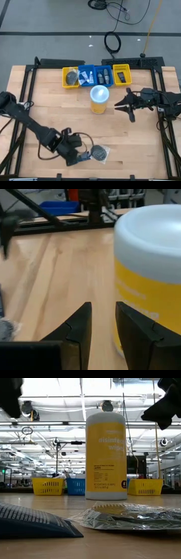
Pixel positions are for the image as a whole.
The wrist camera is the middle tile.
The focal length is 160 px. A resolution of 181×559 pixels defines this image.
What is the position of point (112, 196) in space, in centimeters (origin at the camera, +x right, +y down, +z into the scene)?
(27.8, -103.8, 204.0)

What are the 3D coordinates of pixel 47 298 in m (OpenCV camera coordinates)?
(-0.103, 0.046, 0.383)

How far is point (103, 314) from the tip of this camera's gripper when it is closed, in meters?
0.23

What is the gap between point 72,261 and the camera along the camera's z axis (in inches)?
19.19

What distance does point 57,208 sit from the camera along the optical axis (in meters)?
2.25

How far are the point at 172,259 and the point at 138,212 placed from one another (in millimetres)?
77

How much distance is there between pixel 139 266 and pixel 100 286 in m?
0.26

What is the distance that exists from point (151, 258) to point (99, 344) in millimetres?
213

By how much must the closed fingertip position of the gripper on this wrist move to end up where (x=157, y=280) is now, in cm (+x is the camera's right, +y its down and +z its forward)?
(4.7, -1.8, 2.6)

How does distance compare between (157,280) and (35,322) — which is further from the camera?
(35,322)

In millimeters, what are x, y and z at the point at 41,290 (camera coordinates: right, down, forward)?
(-125, 27, 406)

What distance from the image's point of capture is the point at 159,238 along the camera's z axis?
0.13 metres

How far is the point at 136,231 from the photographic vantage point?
5.68 inches

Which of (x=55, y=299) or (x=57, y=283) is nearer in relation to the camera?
(x=55, y=299)

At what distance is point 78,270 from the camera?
45.2 cm

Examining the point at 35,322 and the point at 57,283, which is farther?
the point at 57,283

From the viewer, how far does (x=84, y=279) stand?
423 millimetres

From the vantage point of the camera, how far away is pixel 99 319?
0.33 metres

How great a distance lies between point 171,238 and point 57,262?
392 millimetres

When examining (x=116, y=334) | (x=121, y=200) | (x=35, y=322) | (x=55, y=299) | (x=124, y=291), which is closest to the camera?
(x=124, y=291)

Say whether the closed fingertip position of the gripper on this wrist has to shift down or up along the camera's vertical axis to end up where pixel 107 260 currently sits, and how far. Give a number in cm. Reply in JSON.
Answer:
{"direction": "up", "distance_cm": 7.4}

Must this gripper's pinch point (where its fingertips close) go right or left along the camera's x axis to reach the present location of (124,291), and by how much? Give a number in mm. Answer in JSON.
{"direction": "right", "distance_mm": 27}

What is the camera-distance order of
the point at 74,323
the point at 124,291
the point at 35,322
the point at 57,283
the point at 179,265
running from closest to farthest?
the point at 74,323
the point at 179,265
the point at 124,291
the point at 35,322
the point at 57,283

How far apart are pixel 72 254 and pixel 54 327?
258 millimetres

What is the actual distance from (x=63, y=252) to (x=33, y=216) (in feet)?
0.78

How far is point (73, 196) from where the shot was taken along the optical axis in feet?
7.89

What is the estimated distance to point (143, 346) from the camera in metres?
0.07
